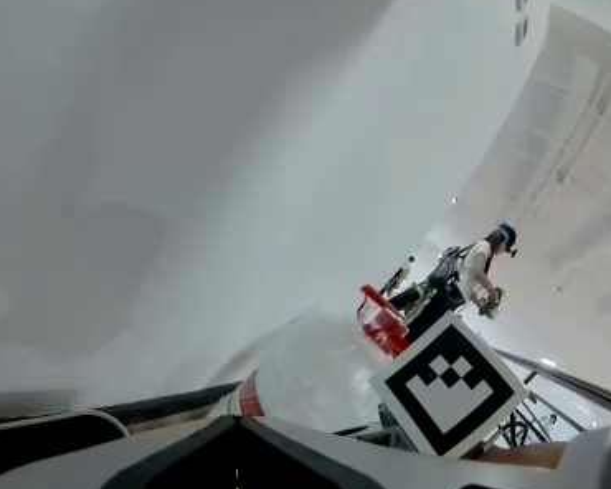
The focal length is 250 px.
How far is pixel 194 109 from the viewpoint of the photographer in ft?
0.597

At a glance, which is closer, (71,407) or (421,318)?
(71,407)

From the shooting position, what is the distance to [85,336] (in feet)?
0.650

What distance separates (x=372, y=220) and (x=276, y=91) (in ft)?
1.201

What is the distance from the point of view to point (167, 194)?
0.202 meters

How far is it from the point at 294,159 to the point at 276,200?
5.3 cm

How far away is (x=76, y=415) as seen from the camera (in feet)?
0.594

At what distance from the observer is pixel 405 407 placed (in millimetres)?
127

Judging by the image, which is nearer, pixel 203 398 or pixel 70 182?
pixel 70 182

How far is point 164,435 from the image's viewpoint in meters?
0.060

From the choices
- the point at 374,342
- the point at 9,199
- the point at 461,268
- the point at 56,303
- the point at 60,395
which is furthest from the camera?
the point at 461,268

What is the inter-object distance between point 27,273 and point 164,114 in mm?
179

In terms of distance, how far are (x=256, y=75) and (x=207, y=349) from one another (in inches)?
16.44

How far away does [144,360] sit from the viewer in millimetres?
296

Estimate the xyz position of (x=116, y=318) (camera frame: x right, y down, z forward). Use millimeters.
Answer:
(-215, 79, 222)

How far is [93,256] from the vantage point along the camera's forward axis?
172 millimetres

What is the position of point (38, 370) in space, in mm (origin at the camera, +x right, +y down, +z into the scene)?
(-314, 142, 161)

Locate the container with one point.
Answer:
(10,445)
